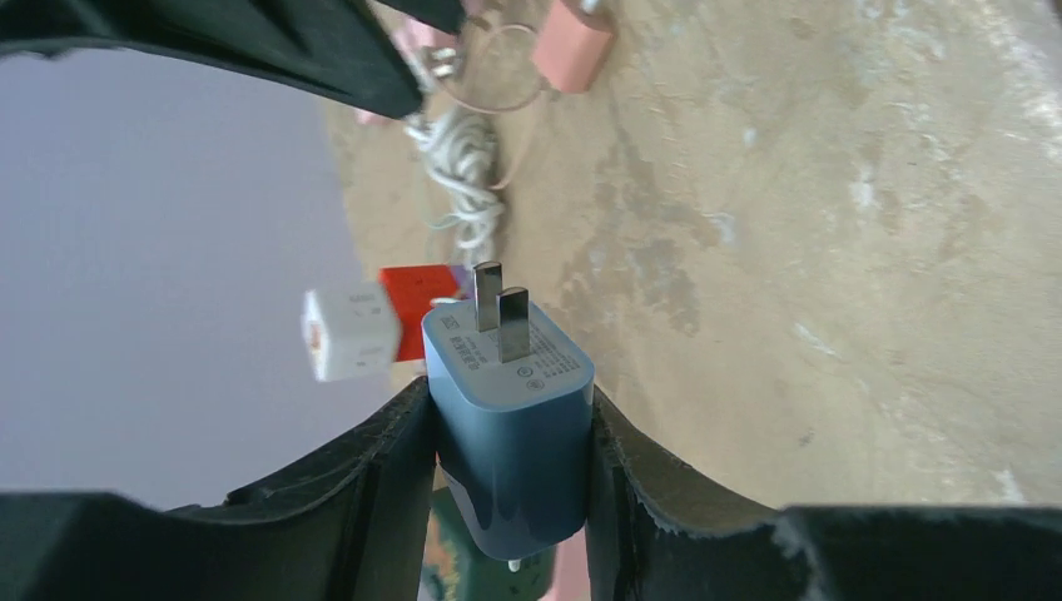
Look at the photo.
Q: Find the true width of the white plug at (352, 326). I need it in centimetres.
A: about 7.2 cm
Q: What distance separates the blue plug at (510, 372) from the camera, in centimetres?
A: about 10.3 cm
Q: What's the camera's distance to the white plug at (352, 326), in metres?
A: about 0.391 m
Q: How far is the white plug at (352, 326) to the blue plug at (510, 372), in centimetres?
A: about 31.7 cm
